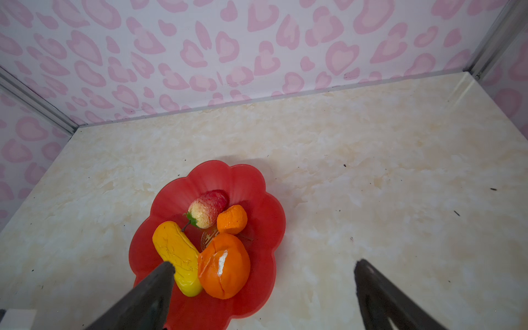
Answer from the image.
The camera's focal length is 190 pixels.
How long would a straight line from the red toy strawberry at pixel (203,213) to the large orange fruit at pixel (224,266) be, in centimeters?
9.7 cm.
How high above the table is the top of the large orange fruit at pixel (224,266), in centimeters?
7.1 cm.
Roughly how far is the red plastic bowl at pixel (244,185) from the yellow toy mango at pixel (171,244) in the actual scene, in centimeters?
14.7 cm.
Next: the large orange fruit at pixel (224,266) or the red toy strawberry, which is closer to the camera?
The large orange fruit.
